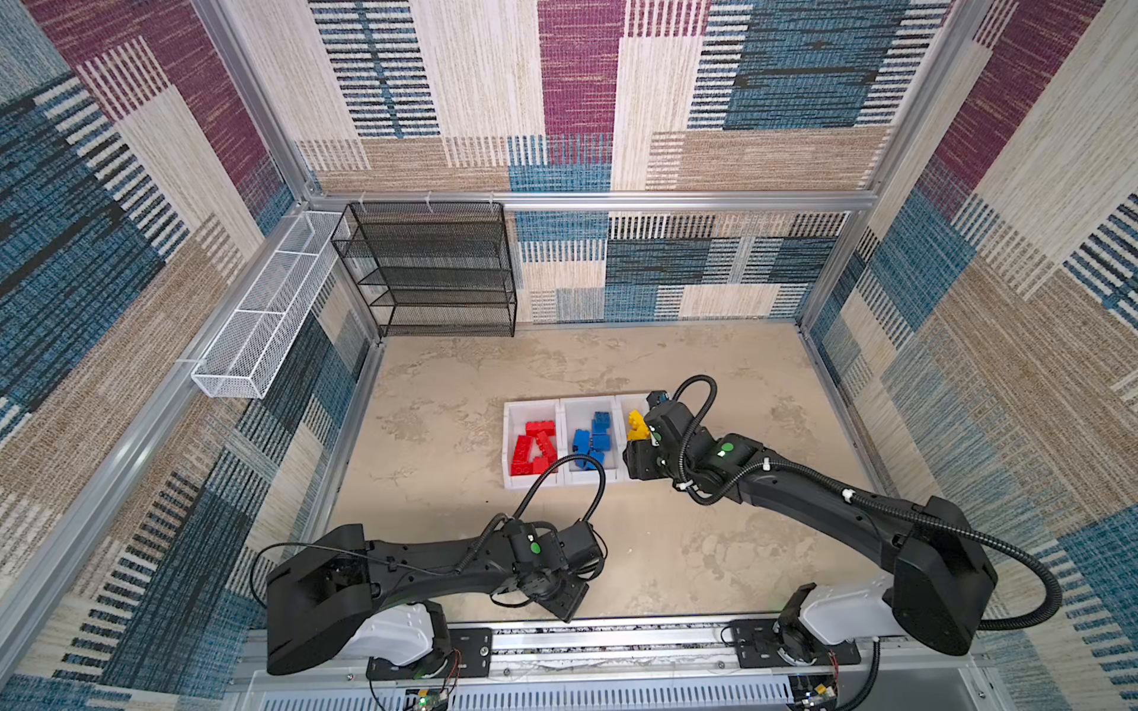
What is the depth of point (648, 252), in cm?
109.9
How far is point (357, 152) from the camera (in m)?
0.884
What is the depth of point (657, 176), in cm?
94.4
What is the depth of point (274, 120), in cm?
81.8
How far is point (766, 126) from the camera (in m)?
0.863
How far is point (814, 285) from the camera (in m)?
1.176
